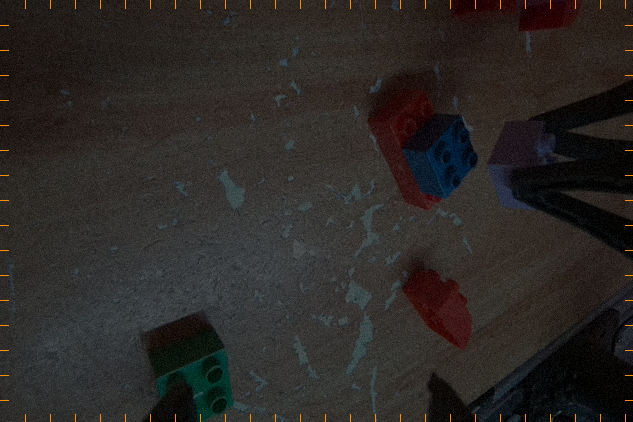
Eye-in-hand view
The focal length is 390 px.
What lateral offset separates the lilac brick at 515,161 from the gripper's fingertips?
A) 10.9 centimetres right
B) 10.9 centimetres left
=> A
